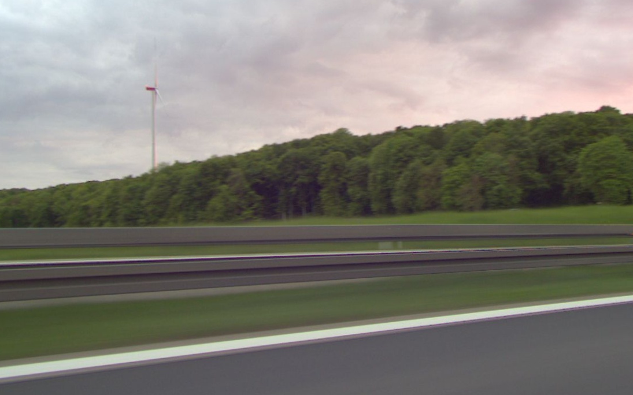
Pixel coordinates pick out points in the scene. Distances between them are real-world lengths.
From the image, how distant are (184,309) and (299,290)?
1911mm

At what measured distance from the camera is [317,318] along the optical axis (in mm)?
7069

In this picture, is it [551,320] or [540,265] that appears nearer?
[551,320]

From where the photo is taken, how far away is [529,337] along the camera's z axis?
258 inches

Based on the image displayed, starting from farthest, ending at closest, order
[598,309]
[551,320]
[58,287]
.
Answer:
[598,309]
[551,320]
[58,287]

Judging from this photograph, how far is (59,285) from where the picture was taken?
588 cm

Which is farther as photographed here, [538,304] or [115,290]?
[538,304]

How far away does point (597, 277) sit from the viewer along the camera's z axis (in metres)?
11.3

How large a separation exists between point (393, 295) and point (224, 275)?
282 centimetres

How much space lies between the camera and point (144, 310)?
279 inches

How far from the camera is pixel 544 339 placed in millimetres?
6468

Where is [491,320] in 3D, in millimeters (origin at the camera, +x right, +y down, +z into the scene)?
(2249, 1521, 7346)

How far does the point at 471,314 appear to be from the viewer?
25.1 ft

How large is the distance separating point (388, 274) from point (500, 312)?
5.23 feet

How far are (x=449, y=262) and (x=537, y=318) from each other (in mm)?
1694

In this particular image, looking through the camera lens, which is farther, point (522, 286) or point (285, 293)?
point (522, 286)

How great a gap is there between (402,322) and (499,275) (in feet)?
12.4

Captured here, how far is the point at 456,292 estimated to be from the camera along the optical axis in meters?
8.82

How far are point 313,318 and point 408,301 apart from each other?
1766 millimetres

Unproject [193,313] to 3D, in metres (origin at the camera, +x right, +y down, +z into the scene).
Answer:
(-1.53, 1.38, 7.00)

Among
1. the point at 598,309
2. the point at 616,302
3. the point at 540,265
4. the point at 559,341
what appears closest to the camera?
the point at 559,341

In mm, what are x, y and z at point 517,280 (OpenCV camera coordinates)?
(3596, 1442, 10261)

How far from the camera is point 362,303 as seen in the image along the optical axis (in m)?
7.75
